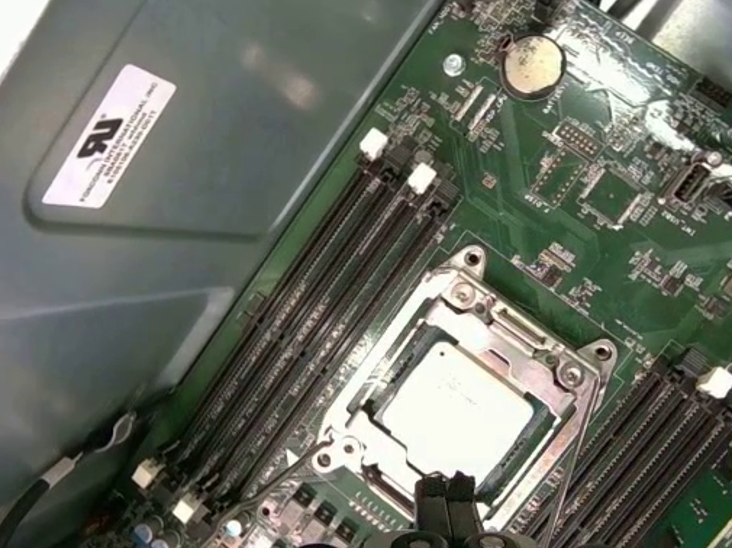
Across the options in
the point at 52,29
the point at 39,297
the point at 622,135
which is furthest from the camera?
the point at 622,135

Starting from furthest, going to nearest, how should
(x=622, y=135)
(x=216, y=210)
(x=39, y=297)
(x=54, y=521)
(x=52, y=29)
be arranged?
(x=54, y=521) → (x=622, y=135) → (x=216, y=210) → (x=39, y=297) → (x=52, y=29)

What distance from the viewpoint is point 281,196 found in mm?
201

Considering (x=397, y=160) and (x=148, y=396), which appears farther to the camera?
(x=148, y=396)

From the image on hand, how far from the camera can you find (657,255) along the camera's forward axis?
19.0cm

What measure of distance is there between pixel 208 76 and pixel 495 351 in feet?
0.420

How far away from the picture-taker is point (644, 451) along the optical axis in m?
0.190

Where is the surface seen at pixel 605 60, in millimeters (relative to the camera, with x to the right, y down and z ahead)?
(82, -74, 190)

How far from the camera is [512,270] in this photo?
20.0cm

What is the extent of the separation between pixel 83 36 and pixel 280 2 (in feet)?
0.166

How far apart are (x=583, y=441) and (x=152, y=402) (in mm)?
162

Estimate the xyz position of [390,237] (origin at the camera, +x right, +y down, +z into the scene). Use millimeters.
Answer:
(9, -13, 207)

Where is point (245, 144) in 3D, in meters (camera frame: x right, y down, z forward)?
(-0.032, -0.035, 0.155)

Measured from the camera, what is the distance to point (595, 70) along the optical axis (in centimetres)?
19.1

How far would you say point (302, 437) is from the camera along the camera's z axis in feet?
0.721

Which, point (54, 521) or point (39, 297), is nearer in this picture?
point (39, 297)

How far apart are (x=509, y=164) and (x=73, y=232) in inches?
5.47

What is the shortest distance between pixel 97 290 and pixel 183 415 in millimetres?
101

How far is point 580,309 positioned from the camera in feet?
0.643

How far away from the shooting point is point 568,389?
19.3 centimetres

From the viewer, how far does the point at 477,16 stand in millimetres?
199

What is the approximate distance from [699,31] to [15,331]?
22.9cm

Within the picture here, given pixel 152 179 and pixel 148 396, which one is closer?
pixel 152 179
